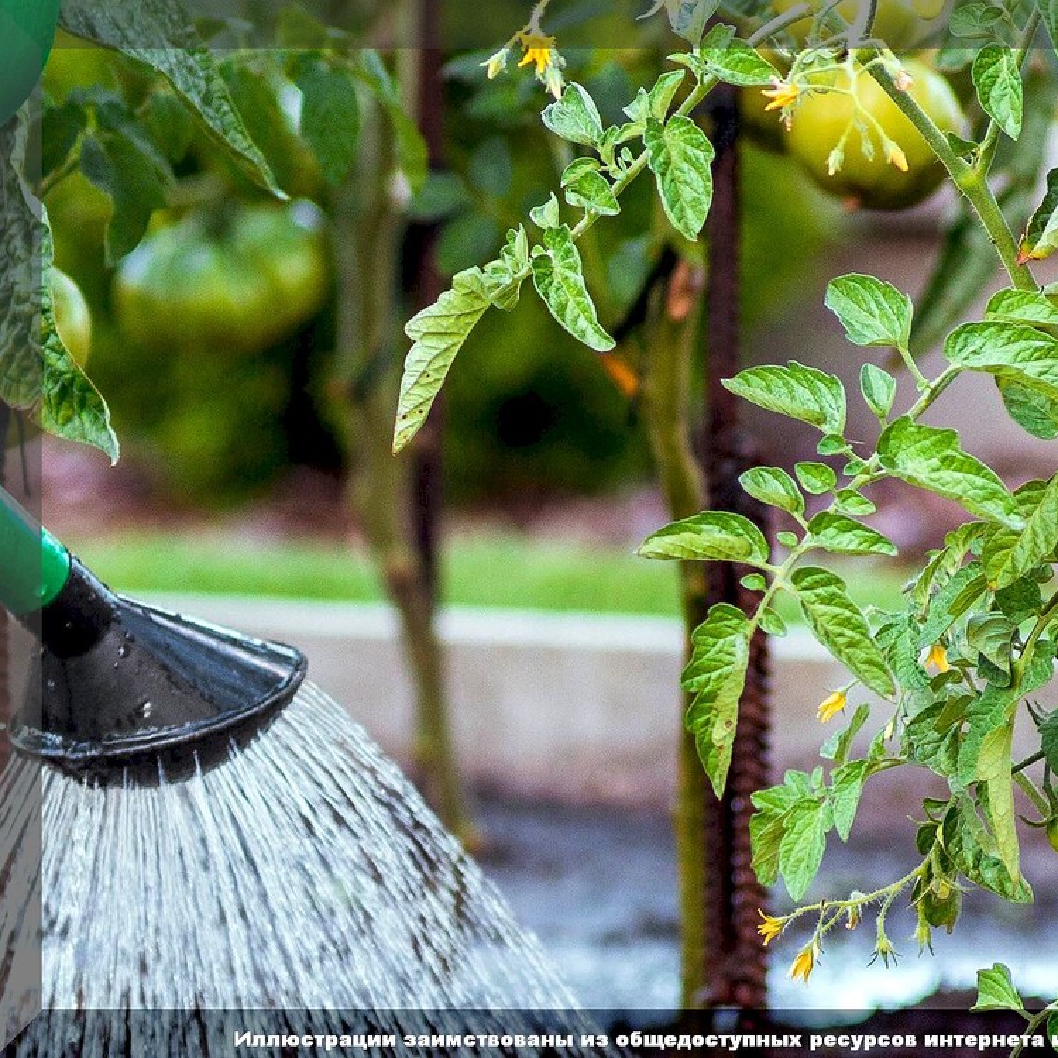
What's the z-distance of the unripe tomato at (868, 122) from the camera (inches)? A rough figure will do.

37 in

the camera and the garden stake at (721, 583) less than 60 in apart?

yes

Is point (161, 313) or is point (308, 756) the farther one from the camera?

point (161, 313)

Looking at this photo, what's the depth of point (26, 830) (inches)? A rough figure will do.

36 in

What is the true 3D distance from the unripe tomato at (868, 122) to the garden stake at (721, 583) (inches)? A rough figure will do.

8 in

Judging from the image, how far is point (308, 756) from point (26, 830) (inches)? A rough figure will do.

5 in

what depth is point (81, 758) at
Answer in inches. A rough figure will do.

34 in

